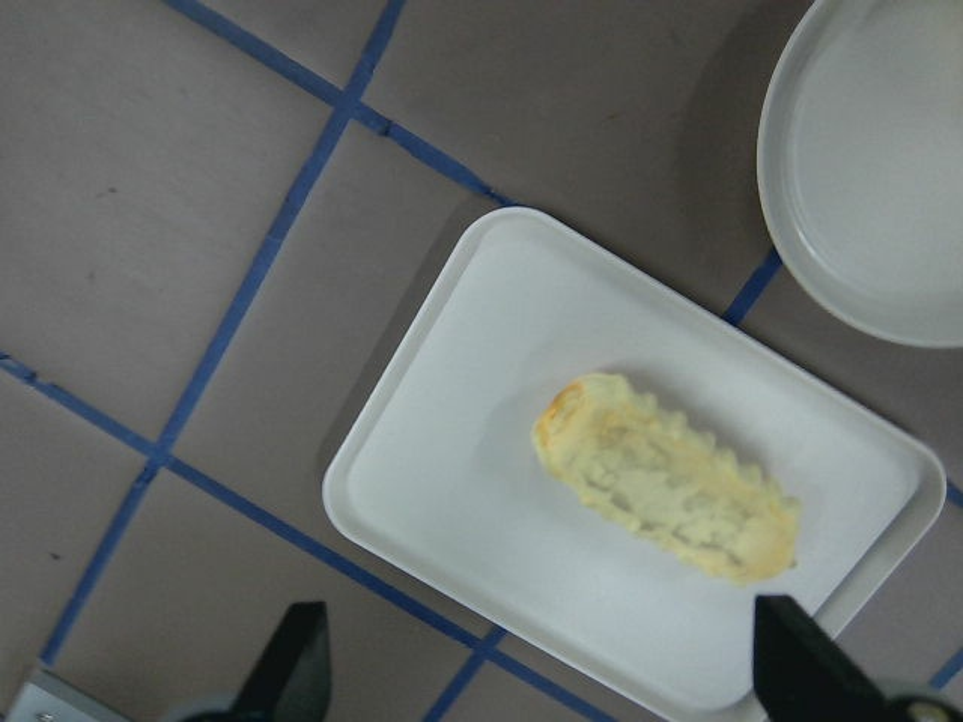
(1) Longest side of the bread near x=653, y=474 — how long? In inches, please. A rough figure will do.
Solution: around 6 inches
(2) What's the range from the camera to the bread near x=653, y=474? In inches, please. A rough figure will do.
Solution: around 14 inches
